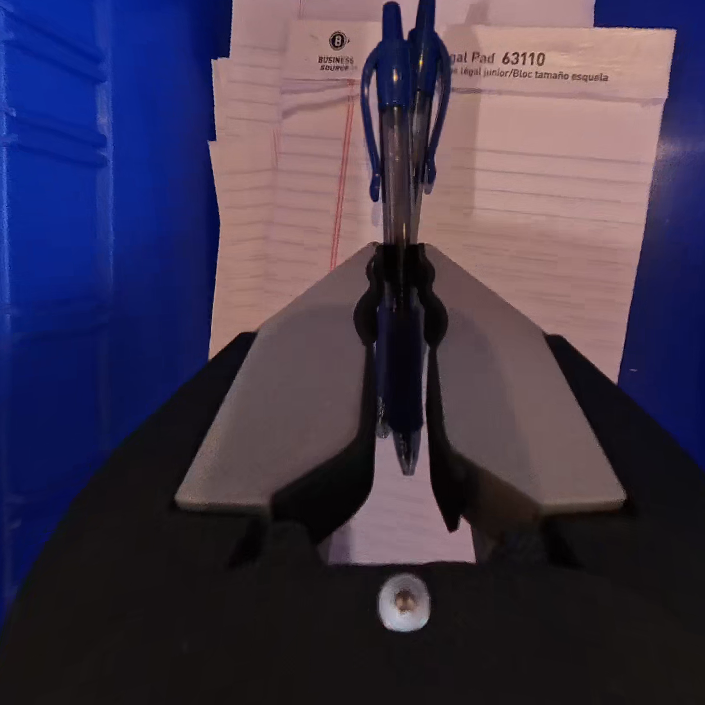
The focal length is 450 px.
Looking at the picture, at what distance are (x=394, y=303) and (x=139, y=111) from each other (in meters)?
0.099

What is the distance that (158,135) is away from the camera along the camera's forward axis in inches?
5.77

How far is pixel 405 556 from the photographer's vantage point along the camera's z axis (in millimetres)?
178

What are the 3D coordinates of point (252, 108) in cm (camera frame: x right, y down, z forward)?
(-3.7, -9.1, 16.3)

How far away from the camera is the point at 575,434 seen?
7.2cm

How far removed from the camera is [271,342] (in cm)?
9.6

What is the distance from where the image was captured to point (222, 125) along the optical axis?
0.545 feet

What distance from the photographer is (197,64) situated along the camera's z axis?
15.6 centimetres

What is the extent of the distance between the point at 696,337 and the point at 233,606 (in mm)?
154

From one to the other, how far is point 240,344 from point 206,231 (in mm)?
96

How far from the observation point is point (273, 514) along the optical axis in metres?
0.068

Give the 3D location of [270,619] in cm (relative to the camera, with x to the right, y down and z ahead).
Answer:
(-0.8, 2.8, 5.4)

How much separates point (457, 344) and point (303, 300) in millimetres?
38

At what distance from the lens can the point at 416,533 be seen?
174 mm

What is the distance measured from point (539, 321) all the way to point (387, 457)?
0.242 ft

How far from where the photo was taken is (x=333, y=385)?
0.085 meters

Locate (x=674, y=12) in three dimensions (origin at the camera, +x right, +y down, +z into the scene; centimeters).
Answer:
(10.1, -10.7, 12.0)
